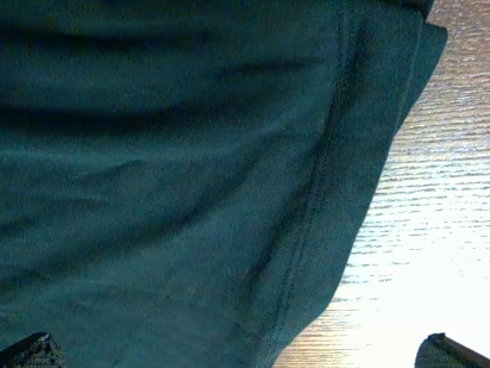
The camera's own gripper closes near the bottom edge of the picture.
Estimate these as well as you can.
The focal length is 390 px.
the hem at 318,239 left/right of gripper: right
